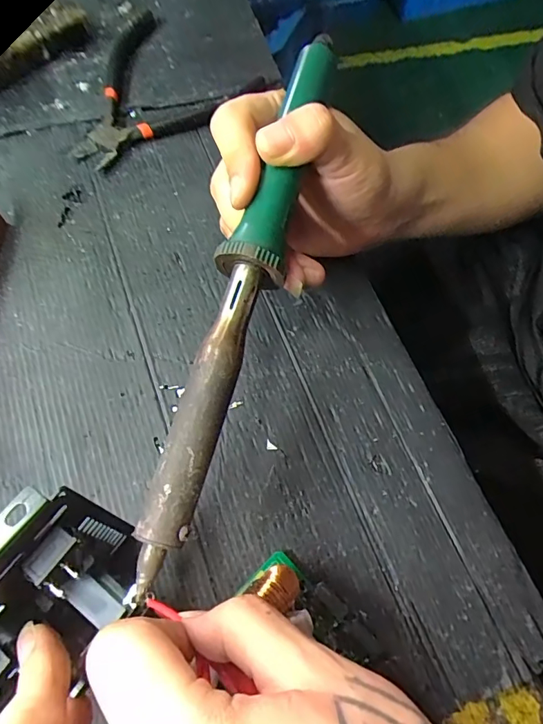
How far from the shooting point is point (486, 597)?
22.2 cm

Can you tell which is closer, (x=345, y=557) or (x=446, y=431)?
(x=345, y=557)

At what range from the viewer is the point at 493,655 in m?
0.212

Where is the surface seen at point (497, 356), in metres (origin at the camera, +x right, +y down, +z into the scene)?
(0.170, -0.004, 0.347)

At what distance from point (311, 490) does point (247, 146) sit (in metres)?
0.171

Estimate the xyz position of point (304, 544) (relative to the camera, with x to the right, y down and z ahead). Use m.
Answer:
(0.016, 0.092, 0.231)

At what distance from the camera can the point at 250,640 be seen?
0.491 ft

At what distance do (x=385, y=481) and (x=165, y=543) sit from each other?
0.123 metres

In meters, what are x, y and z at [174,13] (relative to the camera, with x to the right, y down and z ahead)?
(-0.084, -0.301, 0.397)

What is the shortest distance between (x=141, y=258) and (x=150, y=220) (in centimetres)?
3.1

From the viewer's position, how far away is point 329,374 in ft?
0.877

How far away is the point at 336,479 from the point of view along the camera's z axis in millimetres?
244

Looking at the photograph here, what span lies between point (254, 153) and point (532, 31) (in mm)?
1895

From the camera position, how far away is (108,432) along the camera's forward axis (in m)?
0.249

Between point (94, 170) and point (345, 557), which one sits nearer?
point (345, 557)

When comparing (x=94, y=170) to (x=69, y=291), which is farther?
(x=94, y=170)

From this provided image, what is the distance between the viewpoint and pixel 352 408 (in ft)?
0.851

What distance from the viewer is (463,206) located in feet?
1.024

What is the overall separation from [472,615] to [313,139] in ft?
0.760

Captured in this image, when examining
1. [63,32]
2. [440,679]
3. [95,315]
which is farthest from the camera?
[63,32]

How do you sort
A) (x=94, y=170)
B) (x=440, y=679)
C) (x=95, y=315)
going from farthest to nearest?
(x=94, y=170)
(x=95, y=315)
(x=440, y=679)

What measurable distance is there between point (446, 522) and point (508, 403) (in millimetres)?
136

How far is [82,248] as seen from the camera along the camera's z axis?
297mm
